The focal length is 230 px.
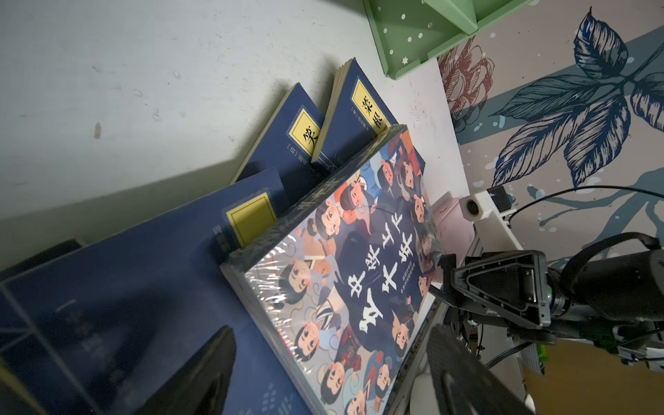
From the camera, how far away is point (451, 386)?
77 mm

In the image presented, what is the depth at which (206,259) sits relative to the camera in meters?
0.12

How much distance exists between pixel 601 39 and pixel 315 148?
641 mm

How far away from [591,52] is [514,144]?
19.6 cm

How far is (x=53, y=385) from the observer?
82 millimetres

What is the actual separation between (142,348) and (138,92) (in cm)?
12.7

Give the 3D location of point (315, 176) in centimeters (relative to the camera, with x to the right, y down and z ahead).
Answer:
(-1.4, -2.2, 20.9)

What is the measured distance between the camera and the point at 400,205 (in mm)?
243

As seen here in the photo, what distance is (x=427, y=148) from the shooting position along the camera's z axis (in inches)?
17.76

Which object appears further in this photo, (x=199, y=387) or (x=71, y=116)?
(x=71, y=116)

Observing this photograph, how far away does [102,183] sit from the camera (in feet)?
0.39

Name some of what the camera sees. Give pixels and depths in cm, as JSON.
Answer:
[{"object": "glossy plastic wrap", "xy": [284, 248], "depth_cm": 13.2}]

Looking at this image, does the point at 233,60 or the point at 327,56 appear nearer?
the point at 233,60

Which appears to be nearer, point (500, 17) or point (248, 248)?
point (248, 248)

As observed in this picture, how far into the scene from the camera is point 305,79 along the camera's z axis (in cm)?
23.7

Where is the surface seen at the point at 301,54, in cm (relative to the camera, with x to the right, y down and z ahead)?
(-3.0, -14.1, 23.8)

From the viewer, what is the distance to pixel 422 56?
0.33m

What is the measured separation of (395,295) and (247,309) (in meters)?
0.14
